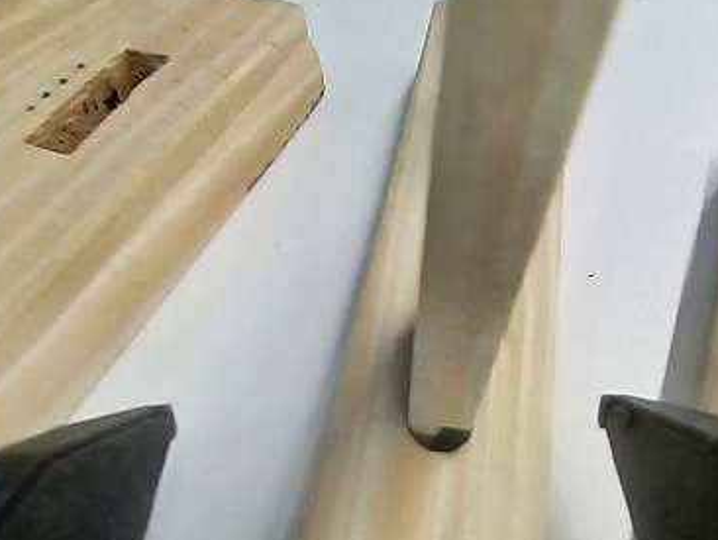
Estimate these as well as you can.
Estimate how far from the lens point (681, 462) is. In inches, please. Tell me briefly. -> Estimated at 2.8 inches.
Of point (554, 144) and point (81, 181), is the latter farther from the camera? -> Yes
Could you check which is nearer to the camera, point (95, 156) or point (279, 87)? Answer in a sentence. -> The nearer one is point (95, 156).
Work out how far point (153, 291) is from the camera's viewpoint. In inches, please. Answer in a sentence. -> The camera is 5.9 inches from point (153, 291).
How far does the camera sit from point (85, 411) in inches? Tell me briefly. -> Close to 5.3 inches.
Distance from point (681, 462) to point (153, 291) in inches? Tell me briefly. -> Estimated: 4.8 inches.
